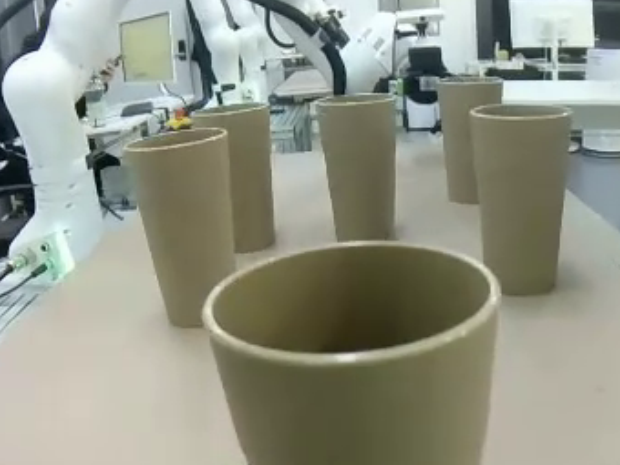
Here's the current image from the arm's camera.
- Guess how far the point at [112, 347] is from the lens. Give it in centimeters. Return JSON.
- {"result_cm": 54.5}
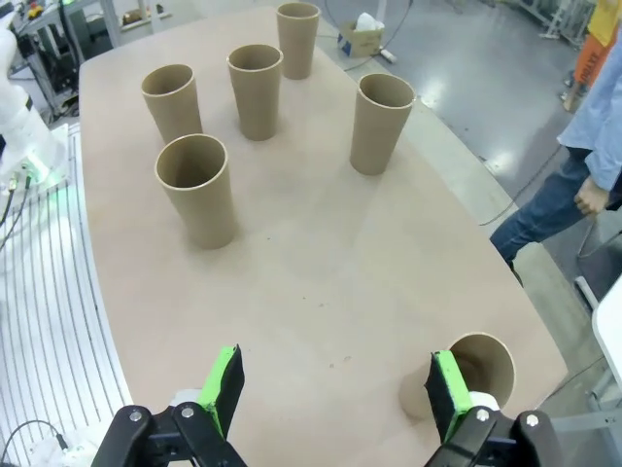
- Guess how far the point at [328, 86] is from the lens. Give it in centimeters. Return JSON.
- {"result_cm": 70.7}
